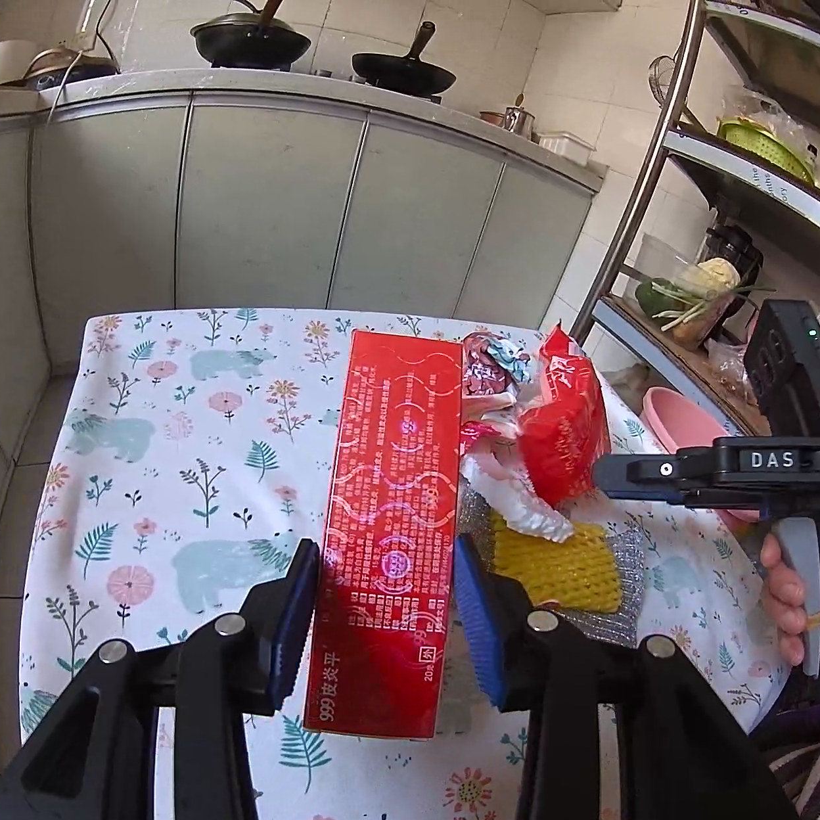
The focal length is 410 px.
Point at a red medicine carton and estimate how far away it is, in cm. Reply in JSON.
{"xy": [381, 618], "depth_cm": 11.2}
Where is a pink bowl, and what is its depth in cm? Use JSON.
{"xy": [673, 416], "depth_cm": 47.2}
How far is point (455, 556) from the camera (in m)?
0.12
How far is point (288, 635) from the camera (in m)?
0.08
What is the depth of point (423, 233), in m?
0.95
